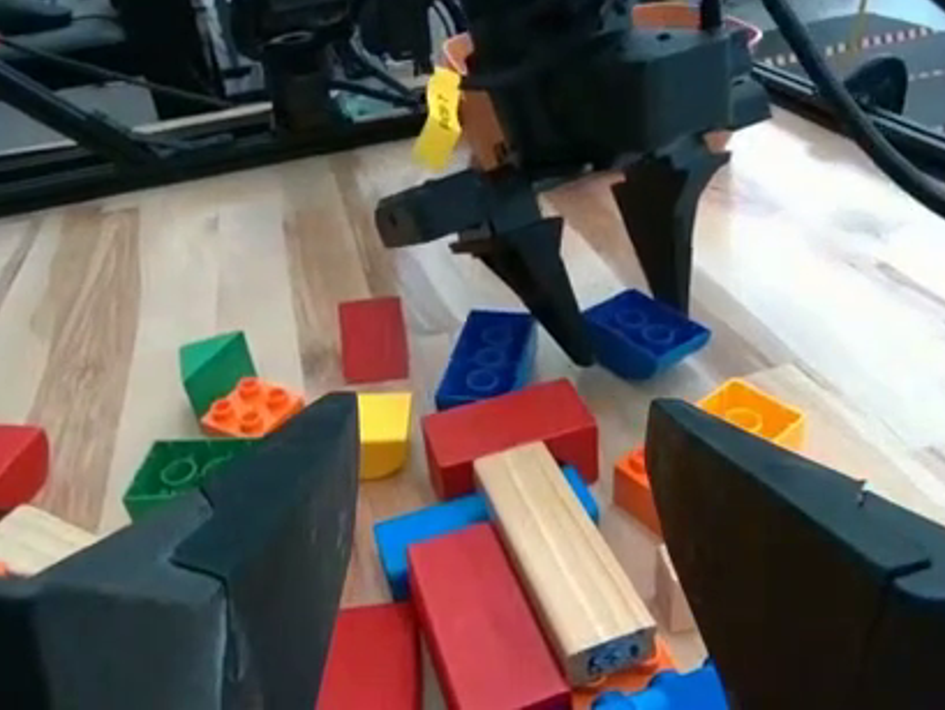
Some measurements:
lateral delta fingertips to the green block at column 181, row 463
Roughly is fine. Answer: left: 11 cm
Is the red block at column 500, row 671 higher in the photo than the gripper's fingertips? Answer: no
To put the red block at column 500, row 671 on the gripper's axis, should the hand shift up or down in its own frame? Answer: down
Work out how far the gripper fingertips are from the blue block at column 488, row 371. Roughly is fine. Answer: about 20 cm
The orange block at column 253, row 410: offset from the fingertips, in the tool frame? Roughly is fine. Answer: left: 9 cm, then down: 10 cm, then forward: 18 cm
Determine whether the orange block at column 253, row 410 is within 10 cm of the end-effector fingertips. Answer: no
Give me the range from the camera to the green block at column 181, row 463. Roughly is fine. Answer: about 29 cm
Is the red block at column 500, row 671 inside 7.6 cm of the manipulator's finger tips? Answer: no
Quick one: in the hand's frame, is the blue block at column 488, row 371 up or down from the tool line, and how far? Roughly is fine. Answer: down: 8 cm
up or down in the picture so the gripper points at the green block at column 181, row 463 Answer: down
